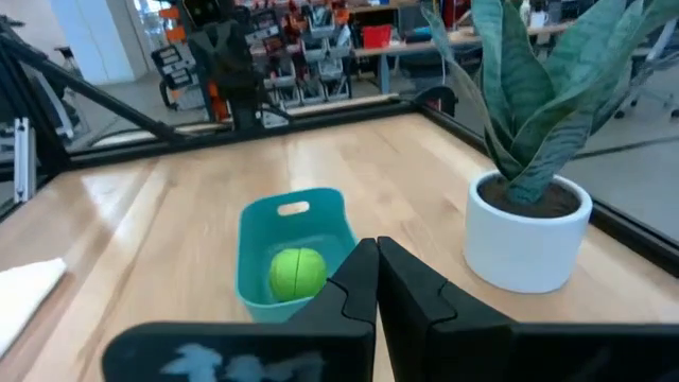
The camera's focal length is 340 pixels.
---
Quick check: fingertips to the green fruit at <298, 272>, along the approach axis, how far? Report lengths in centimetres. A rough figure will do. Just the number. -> 15
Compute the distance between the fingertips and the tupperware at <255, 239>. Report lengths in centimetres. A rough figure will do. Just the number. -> 26
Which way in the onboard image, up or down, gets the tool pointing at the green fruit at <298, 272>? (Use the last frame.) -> down
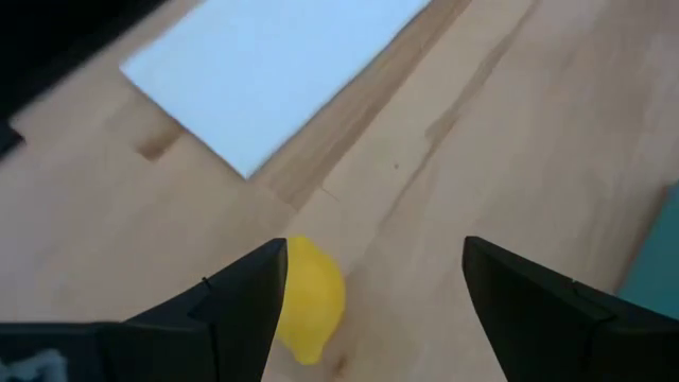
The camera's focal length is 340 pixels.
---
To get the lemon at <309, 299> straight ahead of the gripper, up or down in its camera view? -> down
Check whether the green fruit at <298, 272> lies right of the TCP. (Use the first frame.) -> Nope
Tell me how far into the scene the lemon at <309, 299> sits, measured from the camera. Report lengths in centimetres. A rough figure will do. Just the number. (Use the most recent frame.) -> 16
